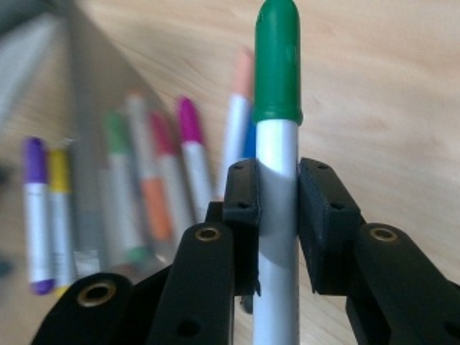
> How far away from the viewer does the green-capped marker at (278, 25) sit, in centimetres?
10.3 centimetres
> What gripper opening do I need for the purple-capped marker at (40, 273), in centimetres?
1.7 centimetres
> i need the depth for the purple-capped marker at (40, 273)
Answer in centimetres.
23.3 centimetres
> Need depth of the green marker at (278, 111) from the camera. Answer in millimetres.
98 millimetres
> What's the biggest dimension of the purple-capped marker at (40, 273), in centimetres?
13.1 centimetres
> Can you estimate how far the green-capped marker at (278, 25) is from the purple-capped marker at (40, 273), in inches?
9.6 inches
